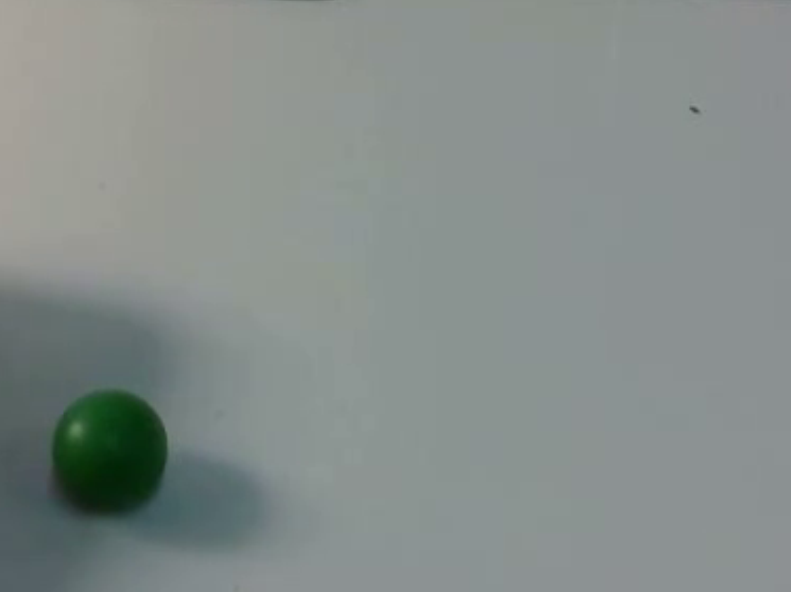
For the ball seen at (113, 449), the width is 4 cm.
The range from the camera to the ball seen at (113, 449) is 47 cm.
